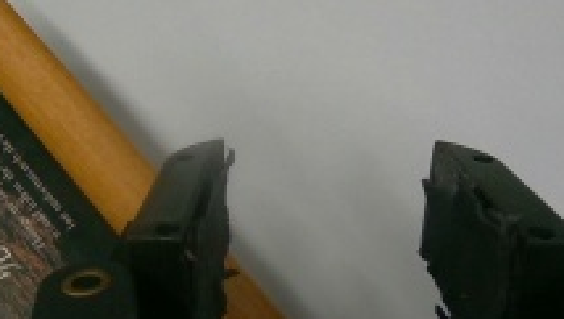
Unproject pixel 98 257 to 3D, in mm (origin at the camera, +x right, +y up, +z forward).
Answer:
(-34, -18, 106)

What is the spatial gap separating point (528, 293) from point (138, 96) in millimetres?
138

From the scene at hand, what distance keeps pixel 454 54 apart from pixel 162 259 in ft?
0.49

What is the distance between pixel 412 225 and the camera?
156mm

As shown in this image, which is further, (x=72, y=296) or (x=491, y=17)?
(x=491, y=17)

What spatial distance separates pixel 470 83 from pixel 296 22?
0.06 meters

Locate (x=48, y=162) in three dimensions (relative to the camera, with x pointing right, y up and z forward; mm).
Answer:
(-49, -1, 120)

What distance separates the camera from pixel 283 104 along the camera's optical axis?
17.9cm

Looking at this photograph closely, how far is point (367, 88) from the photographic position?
18.2cm

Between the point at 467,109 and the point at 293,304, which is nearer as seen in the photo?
the point at 293,304

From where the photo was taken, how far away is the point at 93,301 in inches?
2.48

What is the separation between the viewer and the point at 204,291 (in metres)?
0.08

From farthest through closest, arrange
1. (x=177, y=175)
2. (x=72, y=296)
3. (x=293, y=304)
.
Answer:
(x=293, y=304)
(x=177, y=175)
(x=72, y=296)

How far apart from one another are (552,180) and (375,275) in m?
0.06

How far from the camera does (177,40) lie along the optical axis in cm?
19.4

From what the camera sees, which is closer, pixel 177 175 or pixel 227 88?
pixel 177 175

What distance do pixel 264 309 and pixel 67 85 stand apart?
5.7 centimetres

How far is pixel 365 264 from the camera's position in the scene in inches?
5.92

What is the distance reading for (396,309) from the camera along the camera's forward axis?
14.4cm

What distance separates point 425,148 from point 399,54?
38 millimetres

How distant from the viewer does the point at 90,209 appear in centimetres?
11.0

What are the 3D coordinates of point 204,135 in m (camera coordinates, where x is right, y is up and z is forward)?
(-0.023, 0.007, 0.172)

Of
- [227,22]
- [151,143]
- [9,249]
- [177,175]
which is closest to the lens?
[177,175]
